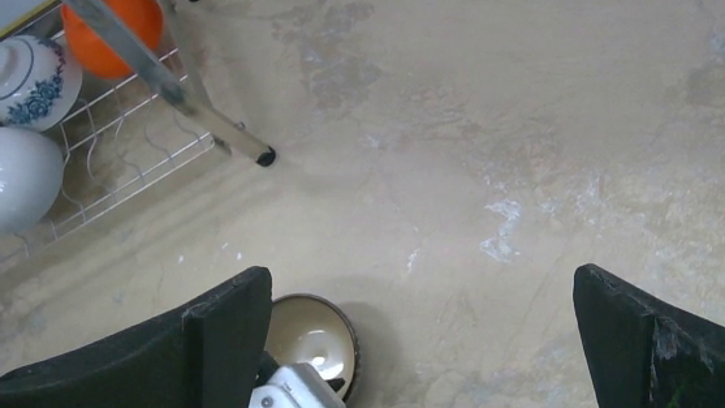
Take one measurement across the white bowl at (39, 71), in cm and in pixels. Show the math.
Actual span ≈ 10.2 cm
Opposite edges: (41, 38), (41, 131)
Span in pixels = 131 − 38 = 93 px
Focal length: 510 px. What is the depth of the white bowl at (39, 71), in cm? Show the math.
Distance from the camera = focal length × actual span ÷ span in pixels = 510 × 10.2 ÷ 93 = 55.9 cm
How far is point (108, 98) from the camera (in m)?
0.63
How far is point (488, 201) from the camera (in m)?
0.49
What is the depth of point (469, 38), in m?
0.54
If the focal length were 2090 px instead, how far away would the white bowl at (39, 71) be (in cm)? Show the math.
Distance from the camera = focal length × actual span ÷ span in pixels = 2090 × 10.2 ÷ 93 = 229.2 cm
